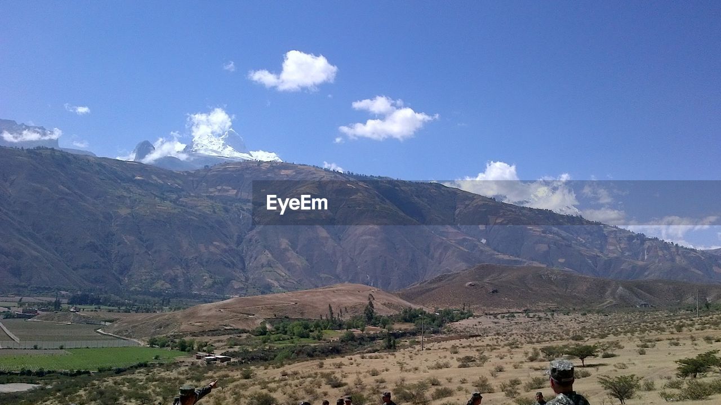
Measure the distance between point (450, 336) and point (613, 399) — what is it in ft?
174

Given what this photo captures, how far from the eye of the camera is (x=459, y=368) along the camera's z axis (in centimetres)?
3028

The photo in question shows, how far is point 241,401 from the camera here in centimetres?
2472

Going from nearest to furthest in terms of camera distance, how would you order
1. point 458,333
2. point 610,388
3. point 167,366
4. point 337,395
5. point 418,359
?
point 610,388 → point 337,395 → point 418,359 → point 167,366 → point 458,333

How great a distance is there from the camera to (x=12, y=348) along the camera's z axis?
70688 millimetres

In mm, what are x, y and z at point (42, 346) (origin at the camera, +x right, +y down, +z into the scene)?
(-45815, 20696, 75688)

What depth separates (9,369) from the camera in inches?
1992

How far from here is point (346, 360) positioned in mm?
42156

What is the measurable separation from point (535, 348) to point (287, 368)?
17.6m

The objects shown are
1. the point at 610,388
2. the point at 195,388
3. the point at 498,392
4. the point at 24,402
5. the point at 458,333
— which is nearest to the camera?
the point at 195,388

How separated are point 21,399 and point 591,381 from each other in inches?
1342

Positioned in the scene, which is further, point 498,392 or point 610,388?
point 498,392

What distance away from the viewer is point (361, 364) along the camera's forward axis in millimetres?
38562

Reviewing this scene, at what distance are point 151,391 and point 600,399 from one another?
25955mm

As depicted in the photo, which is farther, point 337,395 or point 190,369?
point 190,369

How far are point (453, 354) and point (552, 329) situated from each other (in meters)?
32.8

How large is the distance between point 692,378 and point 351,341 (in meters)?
56.5

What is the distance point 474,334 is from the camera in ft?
222

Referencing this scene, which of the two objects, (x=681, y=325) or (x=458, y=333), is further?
(x=458, y=333)

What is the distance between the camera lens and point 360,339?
2911 inches

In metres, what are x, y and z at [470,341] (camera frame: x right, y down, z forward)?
(11.46, 14.56, 54.97)

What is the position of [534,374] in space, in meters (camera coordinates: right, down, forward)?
(8.00, 7.91, 24.19)

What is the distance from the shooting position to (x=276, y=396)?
84.5 feet
